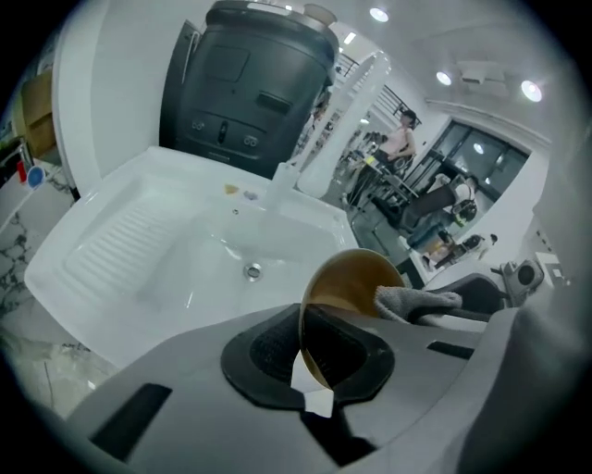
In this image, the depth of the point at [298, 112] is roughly seventeen inches.
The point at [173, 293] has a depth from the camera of ten inches.
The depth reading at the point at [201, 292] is eleven inches.
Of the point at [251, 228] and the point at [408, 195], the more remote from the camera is the point at [408, 195].
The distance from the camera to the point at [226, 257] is fifteen inches.
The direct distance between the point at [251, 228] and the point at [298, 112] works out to eighteen inches.
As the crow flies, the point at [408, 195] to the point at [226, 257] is fifty-one inches.
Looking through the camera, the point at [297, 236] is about sixteen inches away.
